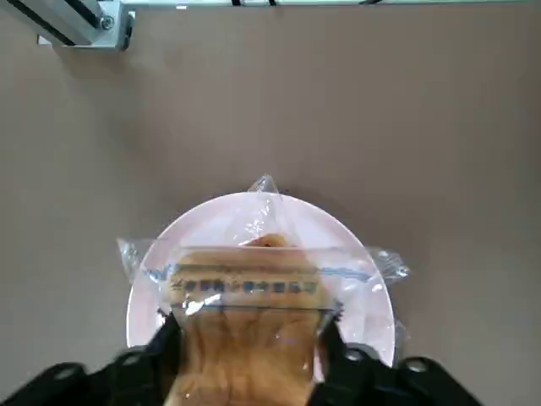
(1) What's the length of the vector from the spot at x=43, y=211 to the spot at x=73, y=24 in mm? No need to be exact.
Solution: Roughly 150 millimetres
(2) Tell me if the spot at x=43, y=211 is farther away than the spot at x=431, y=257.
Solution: Yep
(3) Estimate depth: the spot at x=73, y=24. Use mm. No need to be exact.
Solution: Roughly 246 millimetres
